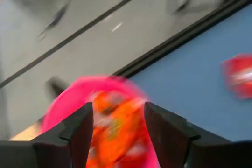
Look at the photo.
How far is the orange-wrapped candy at (116,126) in front of your fingers, counting only the direction they point?
Answer:
0.051 m
What's the spacing between the jaw tips and the basket at (64,100)?
Answer:
0.119 m
how far is the orange-wrapped candy at (116,126) off the gripper line vertically in the hand cam
Answer:
down: 0.048 m
